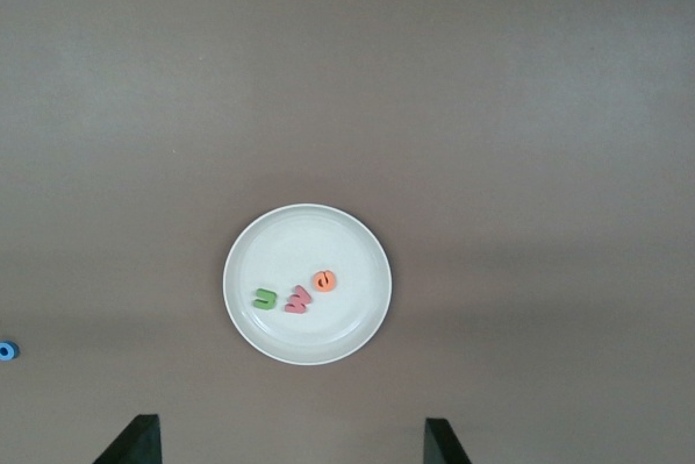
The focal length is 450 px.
From the wrist camera view, how far is the beige plate at pixel [300, 234] from the fingertips (centimeters)?

~38.2 centimeters

